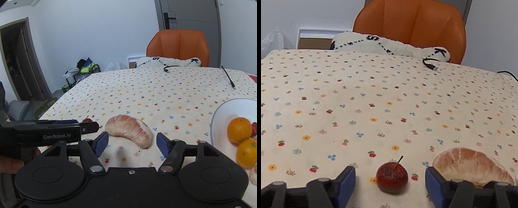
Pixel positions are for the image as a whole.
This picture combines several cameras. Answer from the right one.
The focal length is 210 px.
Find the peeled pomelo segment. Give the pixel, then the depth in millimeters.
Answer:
(470,167), 175 millimeters

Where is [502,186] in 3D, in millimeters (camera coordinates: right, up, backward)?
(56, -40, -85)

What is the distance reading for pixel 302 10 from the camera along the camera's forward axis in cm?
139.1

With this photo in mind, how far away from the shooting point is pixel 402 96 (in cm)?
30.3

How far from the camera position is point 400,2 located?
85.3cm

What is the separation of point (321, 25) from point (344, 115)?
1491 millimetres

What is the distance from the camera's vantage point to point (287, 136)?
18.8 centimetres

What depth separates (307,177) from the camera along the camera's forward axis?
6.02 inches

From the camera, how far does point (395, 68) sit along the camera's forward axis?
397mm

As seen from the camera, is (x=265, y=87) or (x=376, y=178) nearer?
(x=376, y=178)

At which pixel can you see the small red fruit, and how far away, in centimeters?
[392,177], 15.0 centimeters

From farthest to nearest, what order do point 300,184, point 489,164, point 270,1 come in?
point 270,1 > point 489,164 > point 300,184

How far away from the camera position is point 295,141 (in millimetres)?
185

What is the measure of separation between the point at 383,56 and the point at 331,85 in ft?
0.62

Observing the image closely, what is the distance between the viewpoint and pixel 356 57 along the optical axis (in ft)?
1.37

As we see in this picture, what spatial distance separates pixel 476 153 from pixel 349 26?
61.78 inches

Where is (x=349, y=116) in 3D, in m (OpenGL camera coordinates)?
(-0.046, -0.014, -0.238)

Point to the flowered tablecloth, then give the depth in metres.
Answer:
(338, 108), 0.246 metres

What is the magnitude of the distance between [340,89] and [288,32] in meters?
1.49

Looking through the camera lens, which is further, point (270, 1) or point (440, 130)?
point (270, 1)
